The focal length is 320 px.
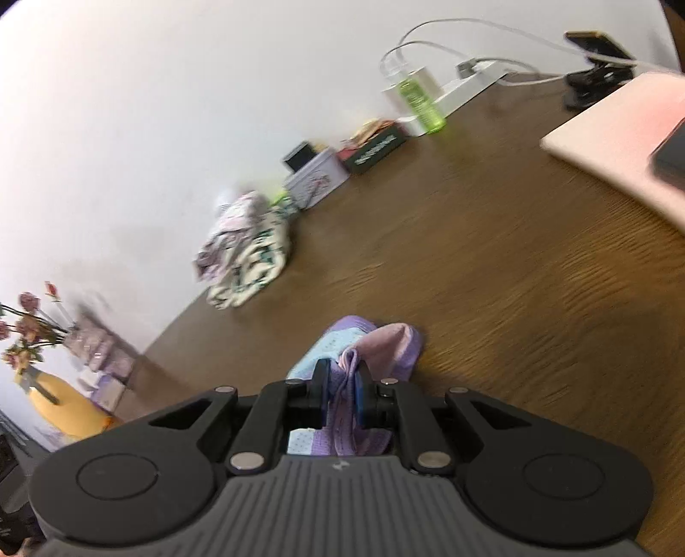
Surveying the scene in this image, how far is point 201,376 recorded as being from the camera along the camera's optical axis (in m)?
0.388

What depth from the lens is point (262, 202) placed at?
50.8 cm

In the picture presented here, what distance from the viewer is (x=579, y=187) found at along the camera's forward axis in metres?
0.168

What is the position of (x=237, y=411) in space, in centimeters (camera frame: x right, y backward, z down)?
(-3.0, -8.4, 3.5)

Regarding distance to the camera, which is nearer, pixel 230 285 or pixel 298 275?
pixel 298 275

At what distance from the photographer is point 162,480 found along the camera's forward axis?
0.046 m

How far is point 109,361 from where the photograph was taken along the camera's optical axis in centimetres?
76.6

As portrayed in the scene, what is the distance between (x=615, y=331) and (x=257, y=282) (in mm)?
415

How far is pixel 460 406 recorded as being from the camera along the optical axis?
77 millimetres

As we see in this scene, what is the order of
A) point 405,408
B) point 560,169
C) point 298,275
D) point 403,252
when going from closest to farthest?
point 405,408 < point 560,169 < point 403,252 < point 298,275

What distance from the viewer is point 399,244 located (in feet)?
0.906

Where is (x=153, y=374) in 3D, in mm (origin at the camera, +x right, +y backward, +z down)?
(-402, -583, 181)

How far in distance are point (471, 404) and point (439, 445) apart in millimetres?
21

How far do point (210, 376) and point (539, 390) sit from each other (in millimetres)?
359

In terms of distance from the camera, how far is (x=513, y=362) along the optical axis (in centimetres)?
13.7

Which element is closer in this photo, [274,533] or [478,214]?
[274,533]

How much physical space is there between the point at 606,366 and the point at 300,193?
51.3cm

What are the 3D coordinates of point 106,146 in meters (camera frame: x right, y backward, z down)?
(-0.518, -0.509, -0.316)

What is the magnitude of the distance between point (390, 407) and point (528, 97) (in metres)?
0.408

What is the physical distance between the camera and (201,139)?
1.755 ft

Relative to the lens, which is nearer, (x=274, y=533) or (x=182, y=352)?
(x=274, y=533)

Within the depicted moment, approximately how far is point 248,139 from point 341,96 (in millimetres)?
192

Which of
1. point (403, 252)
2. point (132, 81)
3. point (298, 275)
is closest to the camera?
point (403, 252)
